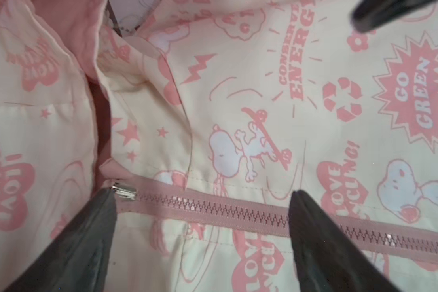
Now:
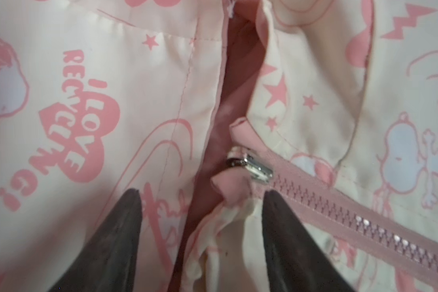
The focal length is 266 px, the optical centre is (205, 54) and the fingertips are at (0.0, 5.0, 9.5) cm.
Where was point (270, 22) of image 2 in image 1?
[108, 90]
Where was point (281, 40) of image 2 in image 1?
[124, 98]
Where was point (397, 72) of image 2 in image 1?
[204, 100]
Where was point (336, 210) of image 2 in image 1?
[189, 203]
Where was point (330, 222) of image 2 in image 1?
[185, 212]
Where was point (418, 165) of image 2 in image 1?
[238, 155]
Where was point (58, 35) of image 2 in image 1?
out of view
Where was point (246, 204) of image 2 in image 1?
[122, 219]
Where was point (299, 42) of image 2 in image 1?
[146, 93]
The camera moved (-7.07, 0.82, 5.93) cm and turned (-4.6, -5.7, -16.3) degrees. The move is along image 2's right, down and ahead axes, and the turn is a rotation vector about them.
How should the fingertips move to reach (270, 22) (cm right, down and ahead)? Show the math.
In image 1: (108, 90)
Lens distortion: small
Without the rotation = (108, 90) rotated by (4.6, 5.7, 16.3) degrees = (134, 44)
Shift in x = 134 - 270 = -136 px
Pixels from centre = 134 - 205 = -71 px
Depth = (focal length * move right - pixels from centre * move ahead) / shift = (266 * (-7.07) - (-71) * 5.93) / (-136) = (-1880.62 - (-421.03)) / (-136) = -1459.59 / (-136) = 10.7 cm
Right of the camera = (x - centre x) * depth / focal length = (270 - 205) * 10.7 / 266 = 2.6 cm
Down from the camera = (y - centre y) * depth / focal length = (22 - 54) * 10.7 / 266 = -1.3 cm
From the fingertips = (right, down, depth) - fingertips = (2.6, -1.3, 10.7) - (0.0, 5.0, 9.5) = (2.6, -6.3, 1.2) cm
Between the fingers? no
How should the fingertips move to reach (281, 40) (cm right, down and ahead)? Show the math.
In image 1: (124, 98)
Lens distortion: small
Without the rotation = (124, 98) rotated by (4.6, 5.7, 16.3) degrees = (147, 56)
Shift in x = 147 - 281 = -134 px
Pixels from centre = 147 - 205 = -58 px
Depth = (focal length * move right - pixels from centre * move ahead) / shift = (266 * (-7.07) - (-58) * 5.93) / (-134) = (-1880.62 - (-343.94)) / (-134) = -1536.68 / (-134) = 11.5 cm
Right of the camera = (x - centre x) * depth / focal length = (281 - 205) * 11.5 / 266 = 3.3 cm
Down from the camera = (y - centre y) * depth / focal length = (40 - 54) * 11.5 / 266 = -0.6 cm
From the fingertips = (right, down, depth) - fingertips = (3.3, -0.6, 11.5) - (0.0, 5.0, 9.5) = (3.3, -5.6, 2.0) cm
Between the fingers? no
